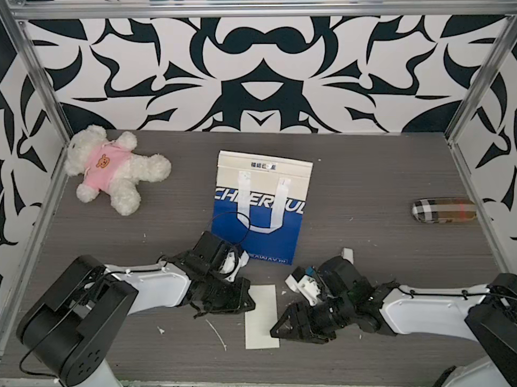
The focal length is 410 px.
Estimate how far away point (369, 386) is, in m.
0.80
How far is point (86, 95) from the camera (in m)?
1.16
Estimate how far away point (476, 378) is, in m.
0.56
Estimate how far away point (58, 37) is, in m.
1.01
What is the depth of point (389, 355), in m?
0.84
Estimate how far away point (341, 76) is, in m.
1.11
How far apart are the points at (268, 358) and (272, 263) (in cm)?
20.1
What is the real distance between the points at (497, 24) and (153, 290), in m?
1.02
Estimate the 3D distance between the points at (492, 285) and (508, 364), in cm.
9.0
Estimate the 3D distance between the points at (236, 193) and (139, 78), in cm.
48.5
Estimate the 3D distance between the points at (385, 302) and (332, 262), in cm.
12.1
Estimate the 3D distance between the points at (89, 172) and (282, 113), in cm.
57.0
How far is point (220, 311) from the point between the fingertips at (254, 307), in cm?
9.9
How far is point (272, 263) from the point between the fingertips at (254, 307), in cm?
10.6
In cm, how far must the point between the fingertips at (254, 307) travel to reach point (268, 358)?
10.8
